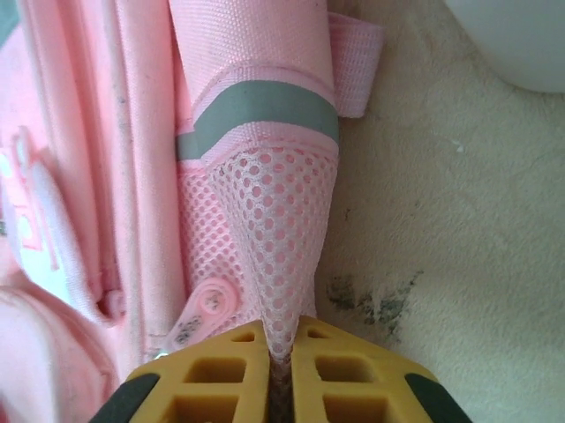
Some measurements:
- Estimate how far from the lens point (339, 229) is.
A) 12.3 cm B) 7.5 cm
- A)
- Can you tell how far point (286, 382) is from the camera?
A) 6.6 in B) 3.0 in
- B)
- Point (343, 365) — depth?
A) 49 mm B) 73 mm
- B)
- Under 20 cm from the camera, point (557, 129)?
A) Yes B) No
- A)
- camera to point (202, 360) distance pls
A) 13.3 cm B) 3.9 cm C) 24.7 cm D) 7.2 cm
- D)
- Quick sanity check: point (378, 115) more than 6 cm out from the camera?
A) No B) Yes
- B)
